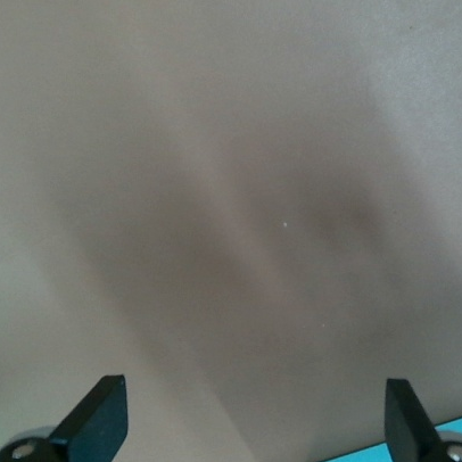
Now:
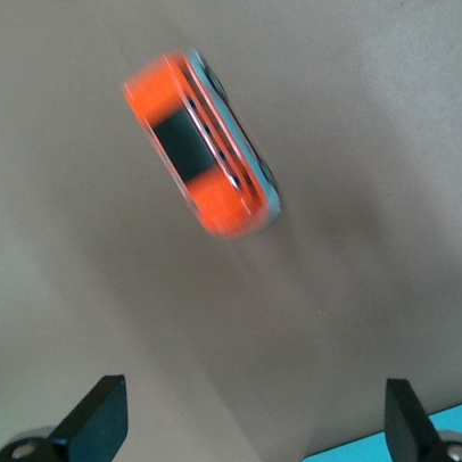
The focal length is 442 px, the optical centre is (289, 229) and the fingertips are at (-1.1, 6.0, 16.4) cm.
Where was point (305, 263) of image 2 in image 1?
[310, 277]
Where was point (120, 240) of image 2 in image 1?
[125, 249]
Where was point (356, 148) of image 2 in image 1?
[363, 167]
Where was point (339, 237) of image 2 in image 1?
[344, 251]
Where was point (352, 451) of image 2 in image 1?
[352, 461]
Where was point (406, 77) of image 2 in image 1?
[414, 99]
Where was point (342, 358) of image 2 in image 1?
[344, 370]
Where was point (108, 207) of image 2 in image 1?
[115, 216]
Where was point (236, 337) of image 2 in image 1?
[238, 346]
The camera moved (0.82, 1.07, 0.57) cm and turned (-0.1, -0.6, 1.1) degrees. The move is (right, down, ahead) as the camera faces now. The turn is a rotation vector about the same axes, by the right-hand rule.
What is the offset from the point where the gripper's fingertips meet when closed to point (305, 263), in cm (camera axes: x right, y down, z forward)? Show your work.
Match in image 1: (310, 277)
Lens distortion: small
Without the rotation = (310, 277) rotated by (0.1, 0.6, -1.1) degrees = (316, 276)
Shift in y = 276 - 263 = 13 px
Pixels from centre = 276 - 229 = 47 px
Depth = (focal length · move down - pixels from centre · move ahead) / shift = (442 · 1.07 - 47 · 0.57) / 13 = (472.94 - 26.79) / 13 = 446.15 / 13 = 34.3 cm
Right of the camera = (x - centre x) · depth / focal length = (305 - 289) · 34.3 / 442 = 1.2 cm
Down from the camera = (y - centre y) · depth / focal length = (263 - 229) · 34.3 / 442 = 2.6 cm
Offset = (right, down, depth) - fingertips = (1.2, 2.6, 34.3) - (-1.1, 6.0, 16.4) = (2.3, -3.4, 17.9) cm
Between the fingers? no
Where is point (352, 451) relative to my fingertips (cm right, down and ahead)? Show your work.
Match in image 1: (352, 461)
Lens distortion: small
Without the rotation = (352, 461) rotated by (0.1, 0.6, -1.1) degrees = (361, 459)
Shift in x = 361 - 352 = 9 px, too small to triangulate
Depth by eye ≈ 35.3 cm
Right of the camera ≈ 5.0 cm
Down from the camera ≈ 17.9 cm
Offset = (right, down, depth) - fingertips = (5.0, 17.9, 35.3) - (-1.1, 6.0, 16.4) = (6.1, 11.9, 18.9) cm
Between the fingers? no
